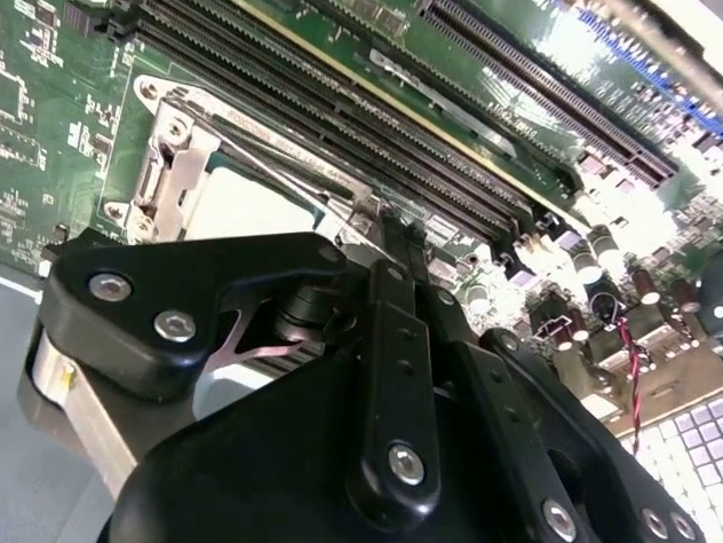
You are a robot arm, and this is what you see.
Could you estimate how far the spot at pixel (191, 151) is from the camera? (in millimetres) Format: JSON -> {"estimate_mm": 147}
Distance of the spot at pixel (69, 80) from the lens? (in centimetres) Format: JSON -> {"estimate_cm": 14.2}
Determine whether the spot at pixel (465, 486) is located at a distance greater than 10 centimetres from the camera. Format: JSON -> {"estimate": false}
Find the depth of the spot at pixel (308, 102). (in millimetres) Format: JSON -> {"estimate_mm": 137}
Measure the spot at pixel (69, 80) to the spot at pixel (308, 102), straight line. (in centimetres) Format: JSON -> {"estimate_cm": 7.8}
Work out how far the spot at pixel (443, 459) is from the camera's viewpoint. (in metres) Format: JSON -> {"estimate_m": 0.075}
